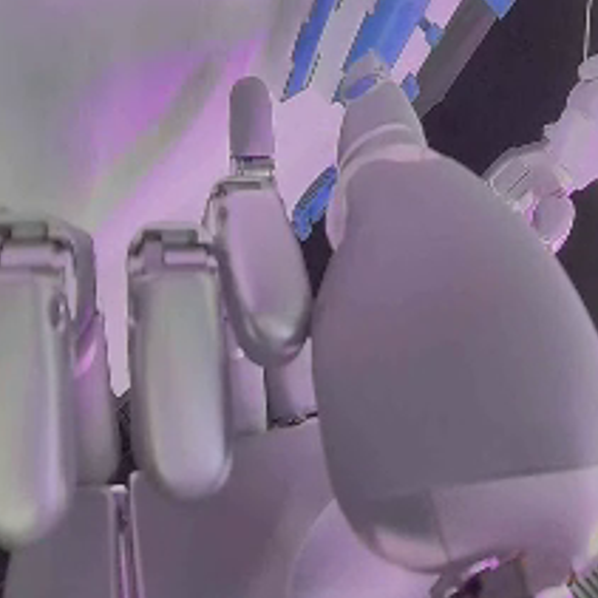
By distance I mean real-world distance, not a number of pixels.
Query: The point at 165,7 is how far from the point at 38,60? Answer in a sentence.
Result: My estimate is 3.5 centimetres.
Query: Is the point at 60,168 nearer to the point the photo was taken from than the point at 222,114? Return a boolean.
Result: true
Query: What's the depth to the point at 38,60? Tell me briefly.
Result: 6.8 centimetres or so.
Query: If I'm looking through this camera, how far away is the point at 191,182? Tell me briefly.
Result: Roughly 17.1 centimetres.
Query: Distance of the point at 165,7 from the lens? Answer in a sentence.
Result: The depth is 8.5 centimetres.
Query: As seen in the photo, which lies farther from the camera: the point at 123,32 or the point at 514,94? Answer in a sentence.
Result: My answer is the point at 514,94.
